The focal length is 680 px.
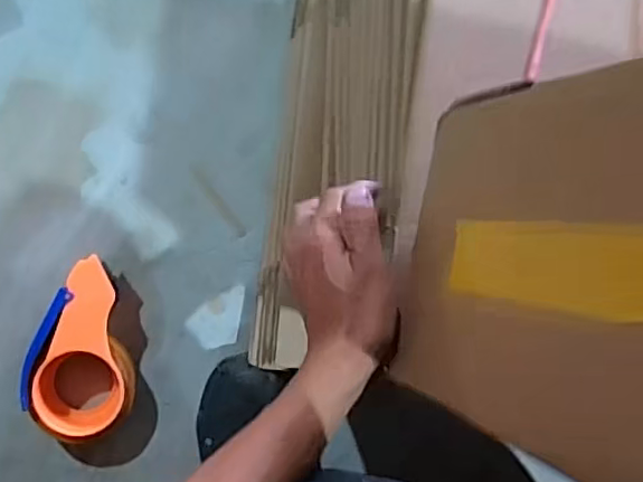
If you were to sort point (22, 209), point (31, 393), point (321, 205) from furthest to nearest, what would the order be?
point (22, 209)
point (31, 393)
point (321, 205)

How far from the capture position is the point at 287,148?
25.22 inches

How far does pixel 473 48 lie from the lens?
53.9cm

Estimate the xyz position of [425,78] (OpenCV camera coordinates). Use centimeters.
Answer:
(7.5, -12.1, 53.1)

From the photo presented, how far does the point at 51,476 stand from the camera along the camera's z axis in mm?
591

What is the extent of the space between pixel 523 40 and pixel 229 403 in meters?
0.378

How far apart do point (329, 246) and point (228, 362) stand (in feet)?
0.647

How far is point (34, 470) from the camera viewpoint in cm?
58.8

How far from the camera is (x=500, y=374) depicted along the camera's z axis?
1.180 feet

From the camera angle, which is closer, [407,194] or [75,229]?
[407,194]

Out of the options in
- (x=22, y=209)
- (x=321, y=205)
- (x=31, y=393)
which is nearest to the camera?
(x=321, y=205)

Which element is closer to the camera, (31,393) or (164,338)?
(31,393)

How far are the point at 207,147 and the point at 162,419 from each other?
264 mm

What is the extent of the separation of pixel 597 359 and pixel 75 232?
1.550ft

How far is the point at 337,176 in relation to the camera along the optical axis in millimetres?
616

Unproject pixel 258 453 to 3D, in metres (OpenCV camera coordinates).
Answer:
(-0.037, 0.122, 0.383)

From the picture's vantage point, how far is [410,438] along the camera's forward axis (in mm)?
650

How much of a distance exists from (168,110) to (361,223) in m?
0.276

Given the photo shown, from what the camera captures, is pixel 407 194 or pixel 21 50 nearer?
pixel 407 194

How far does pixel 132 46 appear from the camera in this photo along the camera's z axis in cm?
64.3

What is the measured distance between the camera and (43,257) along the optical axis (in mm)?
609

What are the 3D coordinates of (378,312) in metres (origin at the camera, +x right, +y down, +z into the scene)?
(0.035, 0.047, 0.447)

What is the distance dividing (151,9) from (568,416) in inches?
20.73
